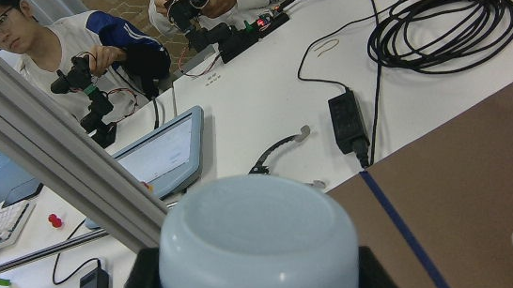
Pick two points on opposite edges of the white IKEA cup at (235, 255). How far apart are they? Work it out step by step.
Real span ≈ 5.4 cm
Edges: (160, 255), (357, 255)
Apparent span = 357 - 160 = 197 px
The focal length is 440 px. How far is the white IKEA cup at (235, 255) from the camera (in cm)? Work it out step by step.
Depth = focal length × real span / apparent span = 440 × 5.4 / 197 = 12.1 cm
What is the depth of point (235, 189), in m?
0.14
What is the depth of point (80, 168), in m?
0.44
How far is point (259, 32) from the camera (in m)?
1.09
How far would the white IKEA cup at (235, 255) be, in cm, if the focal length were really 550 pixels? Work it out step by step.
Depth = focal length × real span / apparent span = 550 × 5.4 / 197 = 15.1 cm
